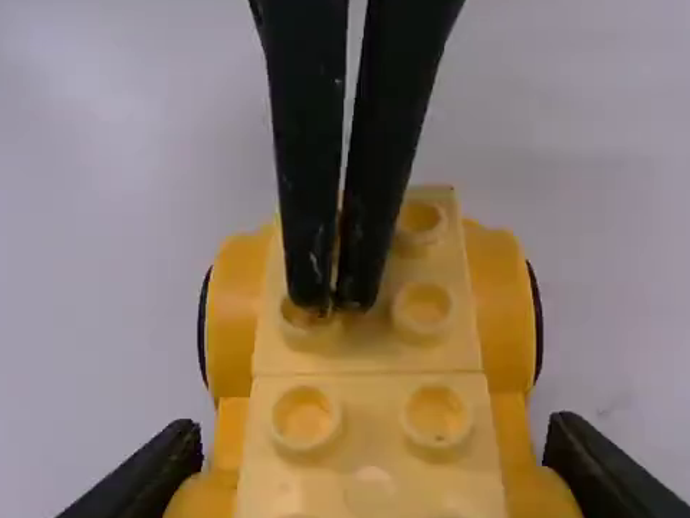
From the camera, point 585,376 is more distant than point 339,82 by 56 millimeters.
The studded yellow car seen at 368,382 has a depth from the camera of 71 millimeters.
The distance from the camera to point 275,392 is 71 millimeters.
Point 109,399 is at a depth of 123 millimeters.
